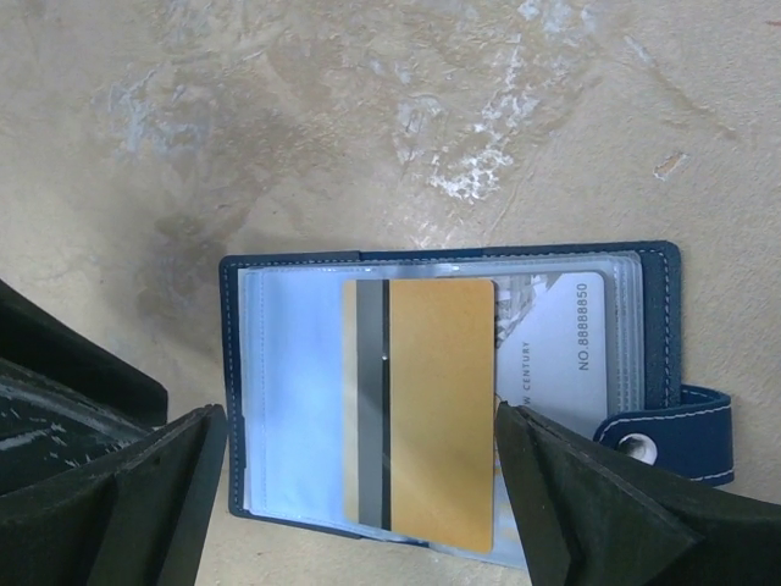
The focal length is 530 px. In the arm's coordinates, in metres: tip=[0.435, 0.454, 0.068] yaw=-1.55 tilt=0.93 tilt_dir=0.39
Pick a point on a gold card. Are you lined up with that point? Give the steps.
Gold card: pixel (417, 322)
Going straight down, the gripper lands at: (402, 381)
Offset right in the picture: about 0.005 m
Offset up in the picture: about 0.019 m
Picture right, in the arm's axes = (cos(yaw), sin(yaw)) = (cos(-1.55), sin(-1.55)) = (0.021, -1.000)
Picture up, in the arm's axes = (-sin(yaw), cos(yaw)) = (1.000, 0.021)
Move = offset right * picture right + offset up * picture up = 0.005 * (0.021, -1.000) + 0.019 * (1.000, 0.021) = (0.019, -0.005) m
New position = tip + move = (0.435, 0.454) + (0.019, -0.005) = (0.454, 0.449) m
Distance to move = sqrt(0.019^2 + (-0.005)^2) = 0.01965 m
Lined up (within 0.02 m)? 0.01965 < 0.02, so yes
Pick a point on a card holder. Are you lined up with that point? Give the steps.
Card holder: pixel (303, 507)
Going straight down, the gripper lands at: (402, 381)
Offset right in the picture: about -0.040 m
Offset up in the picture: about -0.048 m
Picture right, in the arm's axes = (cos(yaw), sin(yaw)) = (cos(-1.55), sin(-1.55)) = (0.021, -1.000)
Picture up, in the arm's axes = (-sin(yaw), cos(yaw)) = (1.000, 0.021)
Move = offset right * picture right + offset up * picture up = -0.040 * (0.021, -1.000) + (-0.048) * (1.000, 0.021) = (-0.049, 0.039) m
New position = tip + move = (0.435, 0.454) + (-0.049, 0.039) = (0.386, 0.493) m
Distance to move = sqrt((-0.049)^2 + 0.039^2) = 0.063 m
Lined up (within 0.02 m)? 0.063 >= 0.02, so no
